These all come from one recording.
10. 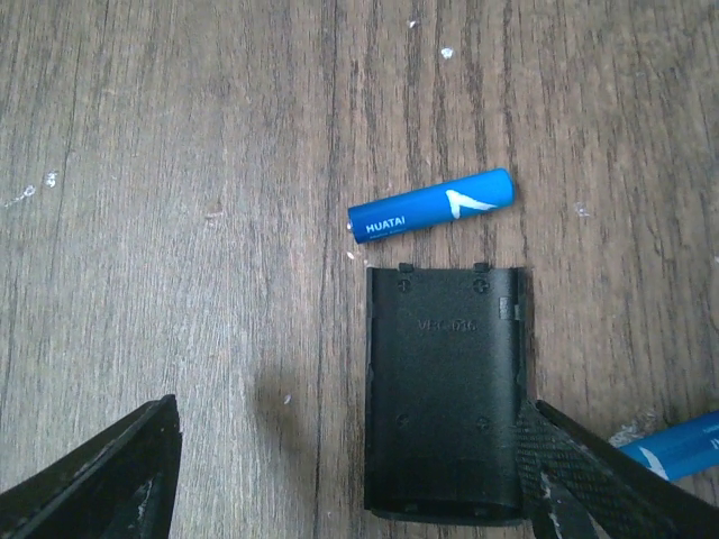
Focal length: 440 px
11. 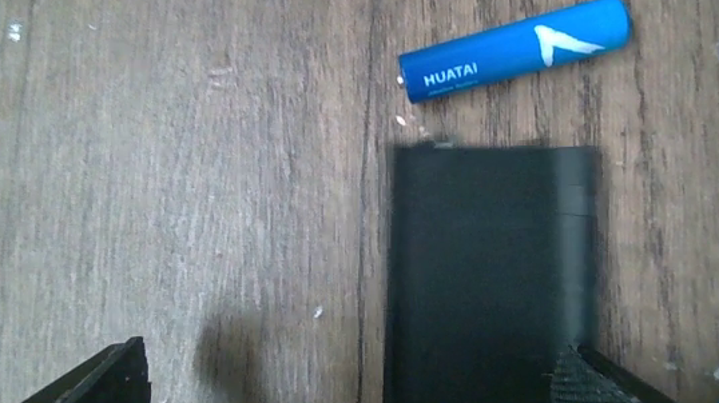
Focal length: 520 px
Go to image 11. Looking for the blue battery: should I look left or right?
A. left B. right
B. right

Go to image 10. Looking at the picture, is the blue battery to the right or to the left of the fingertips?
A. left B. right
B. right

